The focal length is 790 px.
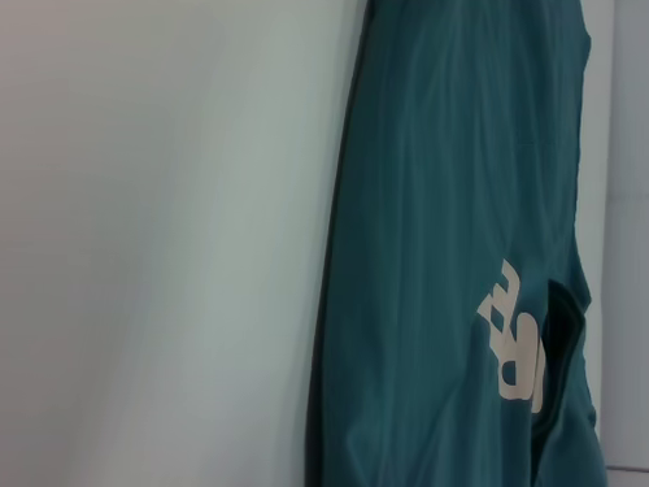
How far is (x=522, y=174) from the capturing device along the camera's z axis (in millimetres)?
442

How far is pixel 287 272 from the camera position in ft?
0.62

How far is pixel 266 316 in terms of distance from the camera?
18.0 centimetres

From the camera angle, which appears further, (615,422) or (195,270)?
(615,422)

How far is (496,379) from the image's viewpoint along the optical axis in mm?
381

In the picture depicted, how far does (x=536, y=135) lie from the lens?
482mm

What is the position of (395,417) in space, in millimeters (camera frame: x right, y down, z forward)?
(22, 53, 241)

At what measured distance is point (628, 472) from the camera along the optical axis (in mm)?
949

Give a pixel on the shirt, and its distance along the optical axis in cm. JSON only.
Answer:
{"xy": [448, 340], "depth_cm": 28.9}

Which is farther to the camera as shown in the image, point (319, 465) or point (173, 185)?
point (319, 465)

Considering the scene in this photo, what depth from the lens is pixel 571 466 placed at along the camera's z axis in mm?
466

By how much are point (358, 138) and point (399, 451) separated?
0.322 ft

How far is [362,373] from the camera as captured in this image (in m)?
0.21

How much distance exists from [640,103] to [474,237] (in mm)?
971

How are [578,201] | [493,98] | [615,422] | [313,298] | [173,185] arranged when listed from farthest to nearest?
[615,422] → [578,201] → [493,98] → [313,298] → [173,185]

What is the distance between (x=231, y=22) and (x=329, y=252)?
7.1 cm

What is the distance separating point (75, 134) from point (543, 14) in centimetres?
40.3

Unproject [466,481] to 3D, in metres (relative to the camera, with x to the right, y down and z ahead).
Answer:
(0.057, 0.095, 0.317)
